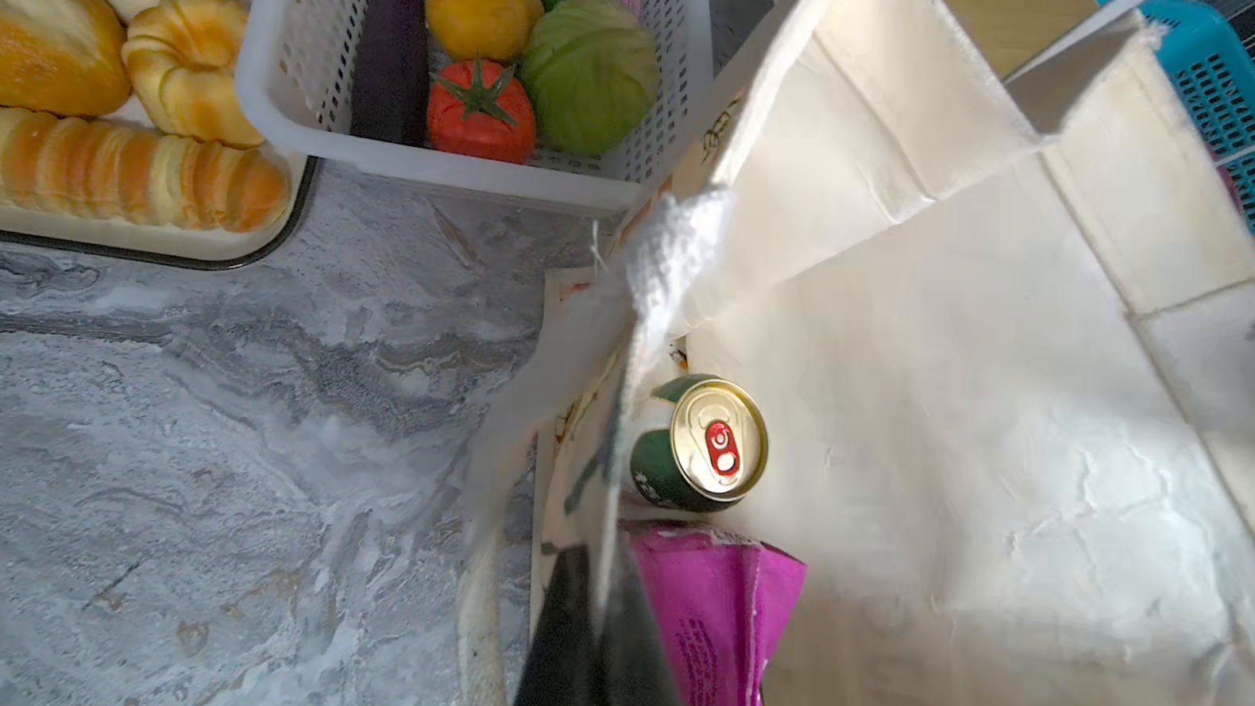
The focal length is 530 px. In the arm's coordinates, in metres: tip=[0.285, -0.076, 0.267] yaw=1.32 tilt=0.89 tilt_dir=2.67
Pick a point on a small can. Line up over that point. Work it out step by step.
Small can: at (704, 442)
Going straight down, the gripper lands at: (486, 539)
Offset right in the picture: about 0.094 m
Offset up in the picture: about 0.042 m
Picture right, in the arm's axes = (cos(yaw), sin(yaw)) = (cos(1.32), sin(1.32)) = (0.248, 0.969)
Picture up, in the arm's axes = (-sin(yaw), cos(yaw)) = (-0.969, 0.248)
Move = offset right * picture right + offset up * picture up = 0.094 * (0.248, 0.969) + 0.042 * (-0.969, 0.248) = (-0.017, 0.102) m
Goal = tip + move = (0.285, -0.076) + (-0.017, 0.102) = (0.268, 0.026) m
Distance to move = sqrt((-0.017)^2 + 0.102^2) = 0.103 m
Lined up before moving (within 0.02 m)? 0.103 >= 0.02, so no
